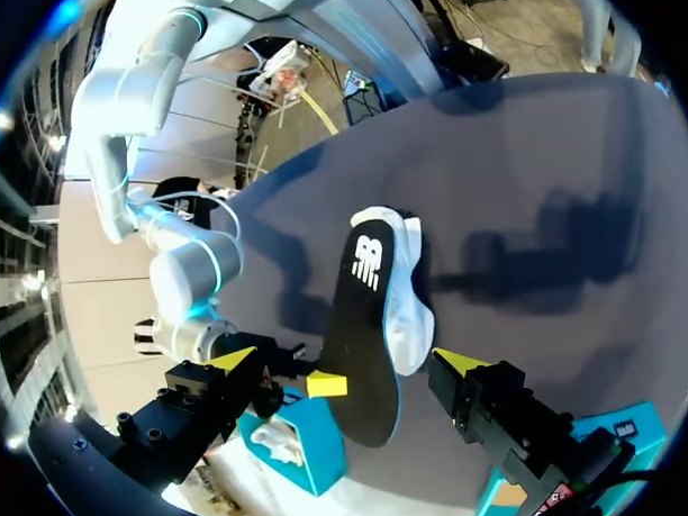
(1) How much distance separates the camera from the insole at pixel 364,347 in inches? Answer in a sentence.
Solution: That's 8.5 inches.
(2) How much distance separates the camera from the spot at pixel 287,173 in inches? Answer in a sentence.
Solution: That's 24.4 inches.
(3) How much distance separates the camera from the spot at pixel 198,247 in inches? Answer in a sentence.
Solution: That's 13.4 inches.
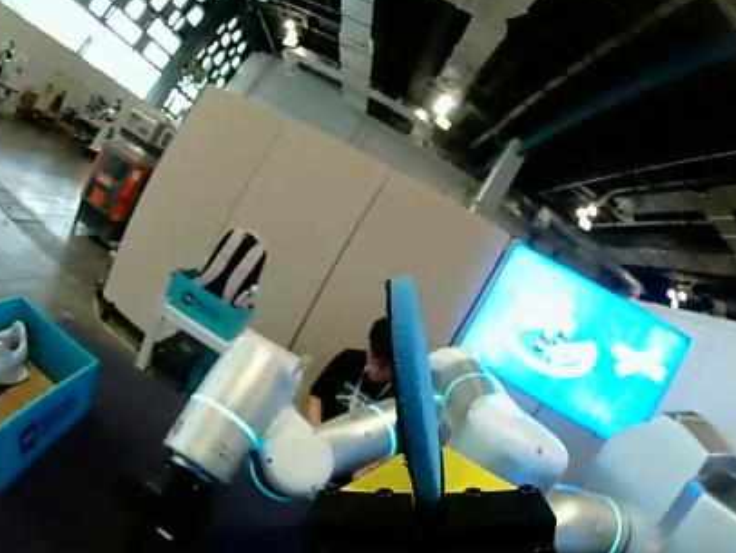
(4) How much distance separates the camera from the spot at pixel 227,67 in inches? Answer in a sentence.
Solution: That's 269.4 inches.
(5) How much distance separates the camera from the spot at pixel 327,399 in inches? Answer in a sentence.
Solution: That's 68.1 inches.
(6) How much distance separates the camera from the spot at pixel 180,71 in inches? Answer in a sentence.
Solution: That's 221.9 inches.
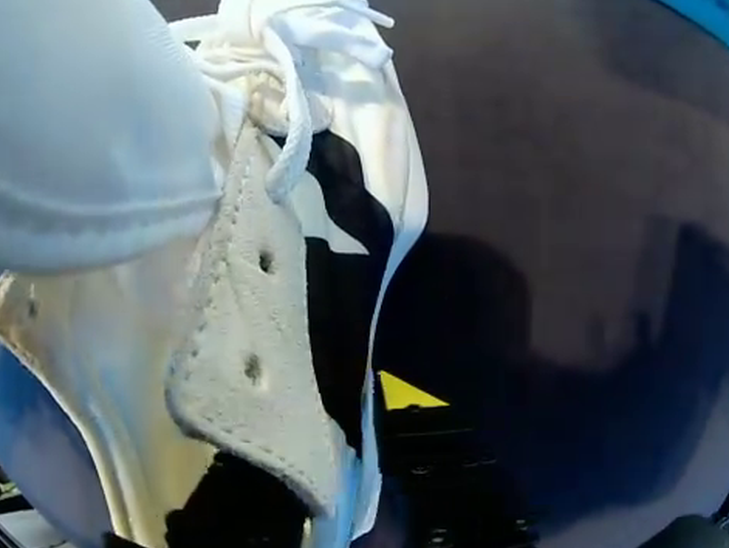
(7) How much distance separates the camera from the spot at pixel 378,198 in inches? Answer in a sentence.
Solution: That's 3.7 inches.
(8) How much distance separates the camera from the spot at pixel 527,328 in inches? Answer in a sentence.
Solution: That's 5.4 inches.
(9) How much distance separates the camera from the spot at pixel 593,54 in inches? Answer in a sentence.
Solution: That's 5.5 inches.
